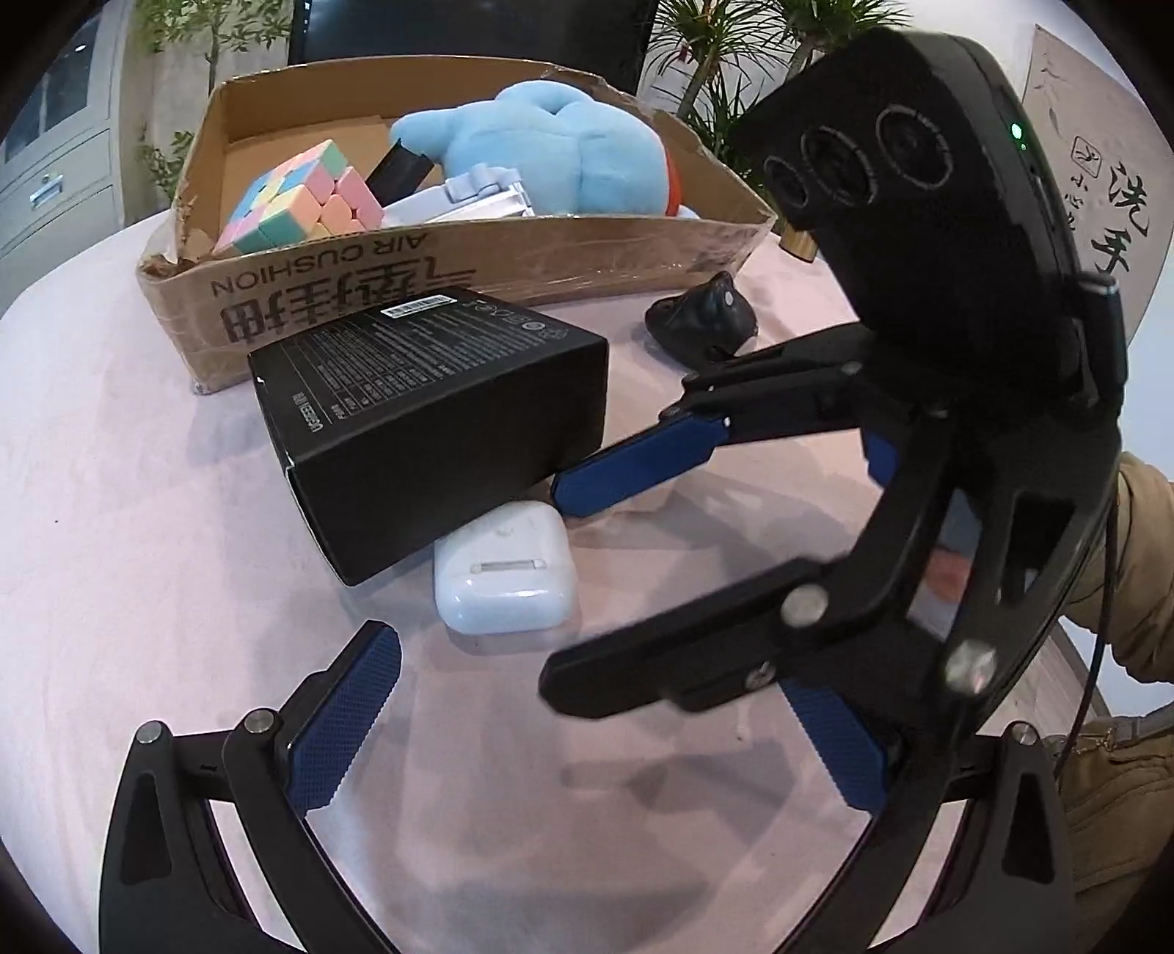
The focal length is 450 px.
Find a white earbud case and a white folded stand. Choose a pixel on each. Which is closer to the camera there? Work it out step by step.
White earbud case: at (505, 577), depth ≈ 12.0 cm
White folded stand: at (469, 197), depth ≈ 19.5 cm
Comparison: 12.0 < 19.5
Answer: white earbud case
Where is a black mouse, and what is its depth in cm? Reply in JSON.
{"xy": [704, 316], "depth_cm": 20.8}
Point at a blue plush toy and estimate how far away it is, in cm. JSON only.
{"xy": [543, 158], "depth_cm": 20.9}
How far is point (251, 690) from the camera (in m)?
0.095
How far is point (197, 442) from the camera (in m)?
0.146
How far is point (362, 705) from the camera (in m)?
0.084
